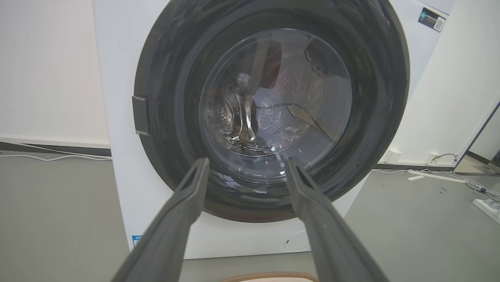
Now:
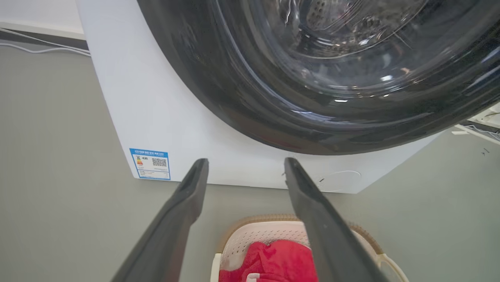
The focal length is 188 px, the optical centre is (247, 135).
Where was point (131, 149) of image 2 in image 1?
[133, 236]
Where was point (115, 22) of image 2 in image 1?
[136, 160]
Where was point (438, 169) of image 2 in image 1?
[401, 213]
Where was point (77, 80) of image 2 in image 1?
[86, 182]
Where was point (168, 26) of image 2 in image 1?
[167, 162]
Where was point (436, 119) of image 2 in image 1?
[344, 182]
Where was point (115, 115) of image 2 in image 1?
[128, 212]
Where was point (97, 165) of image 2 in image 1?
[103, 256]
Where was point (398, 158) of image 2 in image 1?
[346, 212]
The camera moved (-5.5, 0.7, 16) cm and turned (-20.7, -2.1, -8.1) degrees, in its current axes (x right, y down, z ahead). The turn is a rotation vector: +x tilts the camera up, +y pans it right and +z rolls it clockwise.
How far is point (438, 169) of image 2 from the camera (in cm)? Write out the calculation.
In image 1: (401, 213)
Lens distortion: too large to triangulate
Depth: about 62.3 cm
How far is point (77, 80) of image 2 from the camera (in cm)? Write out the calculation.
In image 1: (86, 182)
Lens distortion: too large to triangulate
Depth: about 62.4 cm
